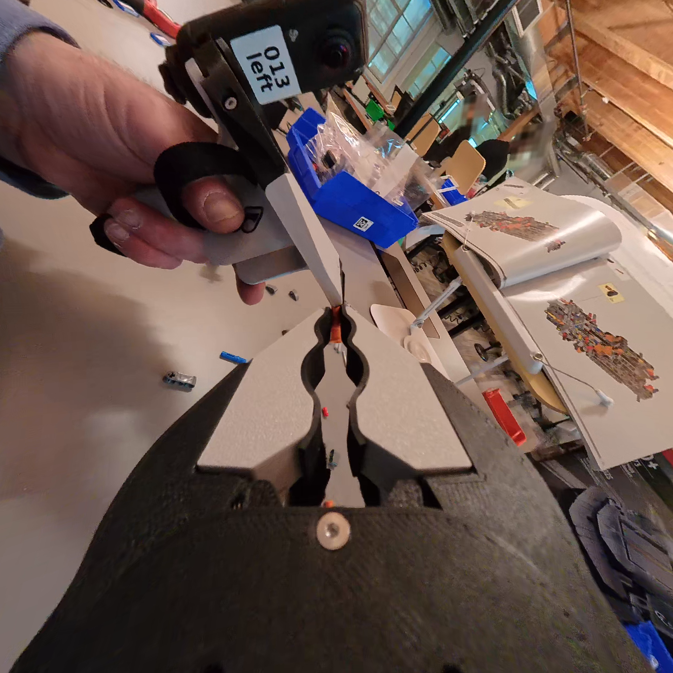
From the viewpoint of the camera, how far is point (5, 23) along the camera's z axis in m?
0.124

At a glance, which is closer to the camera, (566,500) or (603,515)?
(603,515)

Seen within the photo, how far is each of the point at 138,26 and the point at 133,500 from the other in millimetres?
800

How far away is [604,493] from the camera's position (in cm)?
40.4

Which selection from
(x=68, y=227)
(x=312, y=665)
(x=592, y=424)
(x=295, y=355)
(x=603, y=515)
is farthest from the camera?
(x=603, y=515)

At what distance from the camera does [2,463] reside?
0.495 feet

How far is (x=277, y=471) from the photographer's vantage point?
0.218 feet

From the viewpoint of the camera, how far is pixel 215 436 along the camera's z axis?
0.229 feet

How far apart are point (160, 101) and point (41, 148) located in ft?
0.235

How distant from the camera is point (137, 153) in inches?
5.54

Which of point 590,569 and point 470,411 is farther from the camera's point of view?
point 590,569

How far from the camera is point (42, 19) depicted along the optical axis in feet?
0.438

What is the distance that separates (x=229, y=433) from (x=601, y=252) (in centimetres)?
54.9

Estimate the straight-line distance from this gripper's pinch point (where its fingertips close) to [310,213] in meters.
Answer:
0.049

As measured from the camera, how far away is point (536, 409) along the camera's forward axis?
3.618 metres

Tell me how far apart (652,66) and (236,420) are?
658.0 cm

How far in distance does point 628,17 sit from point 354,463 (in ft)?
20.406

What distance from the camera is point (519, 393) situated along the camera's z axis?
139.94 inches

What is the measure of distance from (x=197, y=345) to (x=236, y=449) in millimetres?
219

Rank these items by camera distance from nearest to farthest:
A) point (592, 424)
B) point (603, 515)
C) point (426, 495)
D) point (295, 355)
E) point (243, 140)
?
point (426, 495), point (295, 355), point (243, 140), point (592, 424), point (603, 515)

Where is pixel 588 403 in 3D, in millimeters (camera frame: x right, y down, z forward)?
(301, 80, 337)

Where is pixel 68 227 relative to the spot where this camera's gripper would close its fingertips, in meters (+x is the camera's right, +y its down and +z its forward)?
(-0.227, -0.077, 0.087)

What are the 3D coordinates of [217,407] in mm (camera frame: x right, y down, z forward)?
(-33, 20, 78)

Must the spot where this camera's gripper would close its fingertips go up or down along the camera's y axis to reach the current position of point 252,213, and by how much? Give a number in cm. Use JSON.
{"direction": "up", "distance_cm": 4.7}

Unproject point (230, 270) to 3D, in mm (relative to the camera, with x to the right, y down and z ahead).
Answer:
(-126, -78, 335)

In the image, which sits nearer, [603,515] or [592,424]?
[592,424]

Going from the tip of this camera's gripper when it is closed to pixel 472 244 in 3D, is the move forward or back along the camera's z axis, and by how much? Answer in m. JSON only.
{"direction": "forward", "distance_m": 0.274}
